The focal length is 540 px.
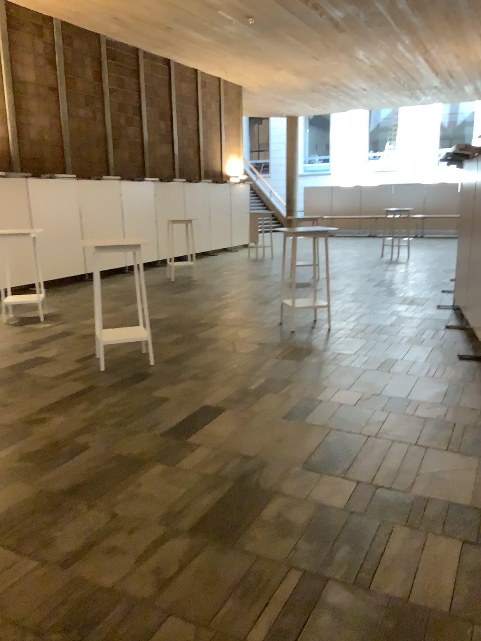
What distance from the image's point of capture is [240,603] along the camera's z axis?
2094 mm

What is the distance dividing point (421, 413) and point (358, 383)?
723mm

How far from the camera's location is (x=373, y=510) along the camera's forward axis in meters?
2.70

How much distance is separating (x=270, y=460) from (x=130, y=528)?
979mm

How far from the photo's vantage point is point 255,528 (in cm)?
257

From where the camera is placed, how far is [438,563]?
232 centimetres

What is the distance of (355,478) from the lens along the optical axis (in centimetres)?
301

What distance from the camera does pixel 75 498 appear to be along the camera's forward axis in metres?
2.82

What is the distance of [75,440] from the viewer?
3496mm

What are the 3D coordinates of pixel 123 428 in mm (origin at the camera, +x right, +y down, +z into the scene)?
(-802, 789, 3684)

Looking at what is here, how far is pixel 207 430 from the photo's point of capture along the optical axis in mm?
3639

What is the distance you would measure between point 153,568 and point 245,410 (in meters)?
1.77

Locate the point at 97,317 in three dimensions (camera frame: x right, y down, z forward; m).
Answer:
(-1.32, 0.04, 4.98)

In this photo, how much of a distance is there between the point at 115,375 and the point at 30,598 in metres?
2.68

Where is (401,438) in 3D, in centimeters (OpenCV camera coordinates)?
(106, 82, 351)

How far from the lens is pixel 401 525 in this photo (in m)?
2.57

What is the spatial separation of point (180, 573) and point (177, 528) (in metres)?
0.32
